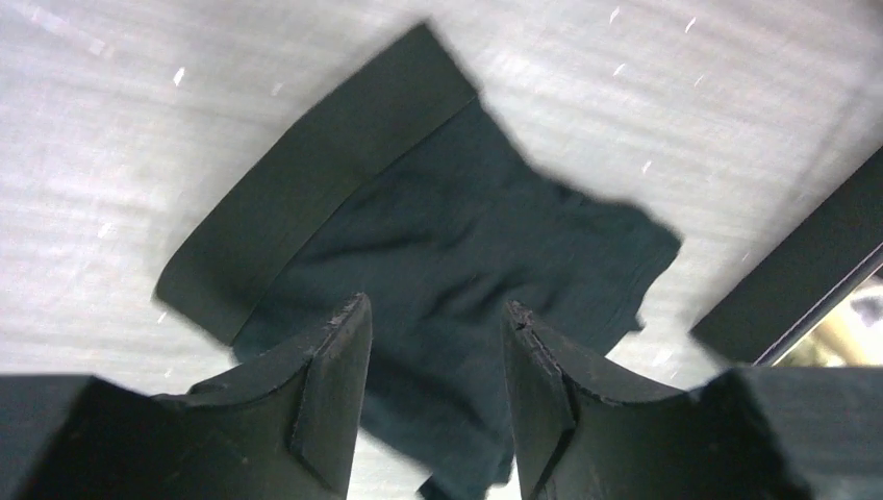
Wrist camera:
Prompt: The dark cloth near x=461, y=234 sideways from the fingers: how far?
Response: 0.013 m to the right

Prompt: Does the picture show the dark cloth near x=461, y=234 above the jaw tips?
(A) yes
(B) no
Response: A

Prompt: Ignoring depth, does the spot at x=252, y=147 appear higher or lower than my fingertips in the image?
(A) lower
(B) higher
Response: B

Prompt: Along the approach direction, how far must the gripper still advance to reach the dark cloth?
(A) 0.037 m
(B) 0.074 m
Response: B

